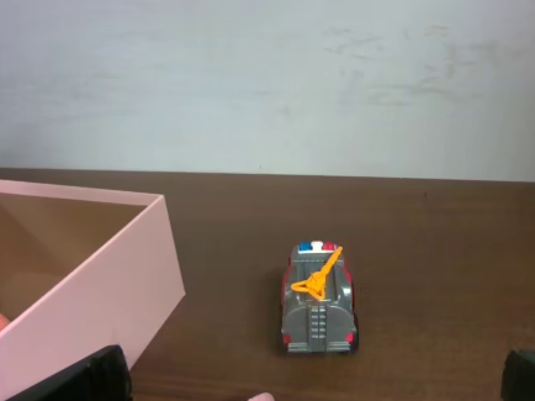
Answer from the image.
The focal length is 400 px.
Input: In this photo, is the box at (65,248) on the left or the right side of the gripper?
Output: left
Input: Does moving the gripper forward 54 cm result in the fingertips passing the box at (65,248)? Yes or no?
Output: Yes.
